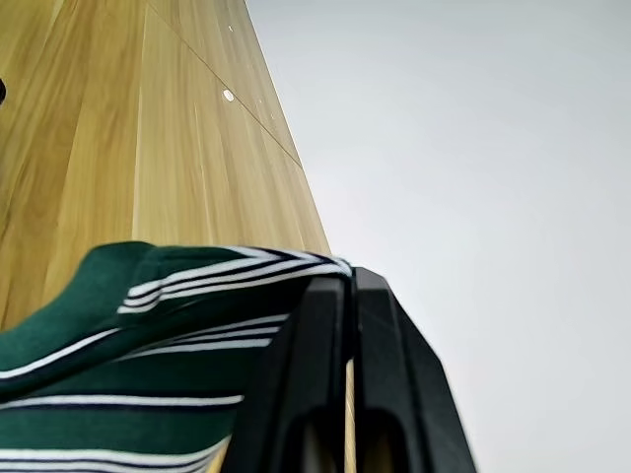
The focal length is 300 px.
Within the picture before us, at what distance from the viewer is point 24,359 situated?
0.153m

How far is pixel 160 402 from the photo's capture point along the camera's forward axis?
132 millimetres

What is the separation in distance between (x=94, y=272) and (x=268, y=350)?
0.492 feet

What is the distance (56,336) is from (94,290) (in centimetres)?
2.9

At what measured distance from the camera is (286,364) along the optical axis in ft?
0.205

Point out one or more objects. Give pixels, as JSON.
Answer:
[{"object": "T-shirt", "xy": [149, 374]}]

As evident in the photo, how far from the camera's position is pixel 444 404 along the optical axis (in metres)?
0.057

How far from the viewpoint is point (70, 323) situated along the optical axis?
0.508 feet

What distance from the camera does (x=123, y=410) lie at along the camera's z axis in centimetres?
13.6

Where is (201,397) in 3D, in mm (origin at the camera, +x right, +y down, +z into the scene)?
(-51, 61, 127)

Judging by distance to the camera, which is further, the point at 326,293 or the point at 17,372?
the point at 17,372

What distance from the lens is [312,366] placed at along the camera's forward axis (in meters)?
0.062

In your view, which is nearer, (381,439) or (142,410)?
(381,439)

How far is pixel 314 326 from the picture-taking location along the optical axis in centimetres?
6.8

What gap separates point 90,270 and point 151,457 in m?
0.102

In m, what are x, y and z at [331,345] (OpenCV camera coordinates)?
(0.002, 0.020, 0.065)

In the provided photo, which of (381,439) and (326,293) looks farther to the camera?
(326,293)

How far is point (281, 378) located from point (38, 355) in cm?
16.7
